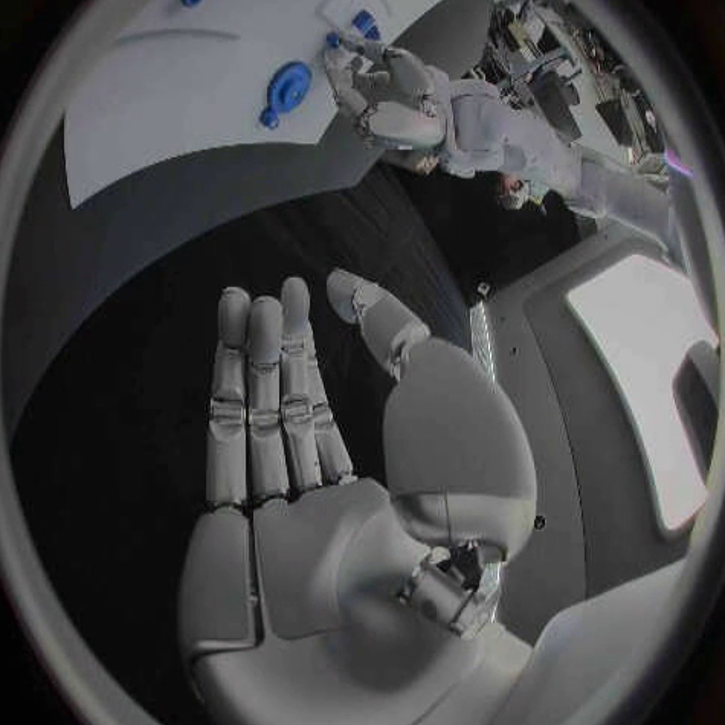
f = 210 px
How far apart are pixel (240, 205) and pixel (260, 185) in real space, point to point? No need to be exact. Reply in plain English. Around 46 mm.
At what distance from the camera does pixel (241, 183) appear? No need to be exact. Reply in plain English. Maybe 248 mm.
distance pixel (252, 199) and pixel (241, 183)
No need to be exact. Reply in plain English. That's roughly 58 mm.
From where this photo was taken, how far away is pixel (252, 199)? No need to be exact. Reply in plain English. I'd say 303 mm.
